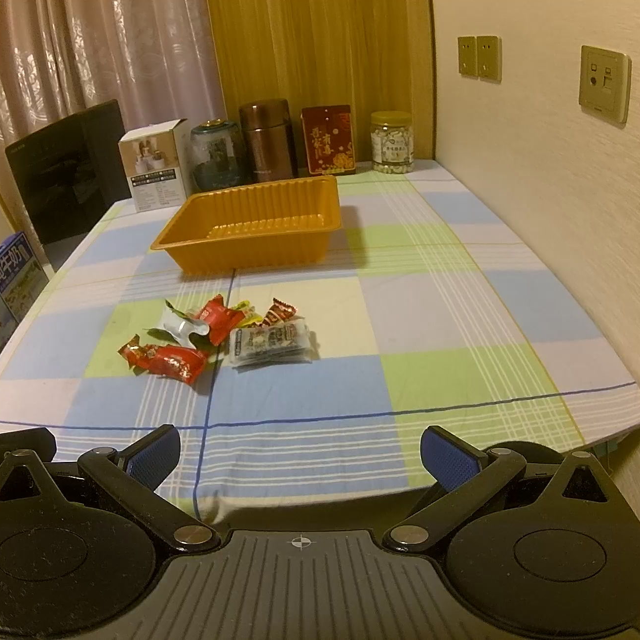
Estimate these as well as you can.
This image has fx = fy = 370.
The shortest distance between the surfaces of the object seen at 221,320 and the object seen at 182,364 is 2.1 centimetres.
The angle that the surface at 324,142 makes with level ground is 89 deg.
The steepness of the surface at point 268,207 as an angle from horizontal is 77 deg.
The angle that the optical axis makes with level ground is 40 deg.
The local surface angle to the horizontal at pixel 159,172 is 90 deg.
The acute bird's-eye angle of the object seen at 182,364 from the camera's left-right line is 20 deg.
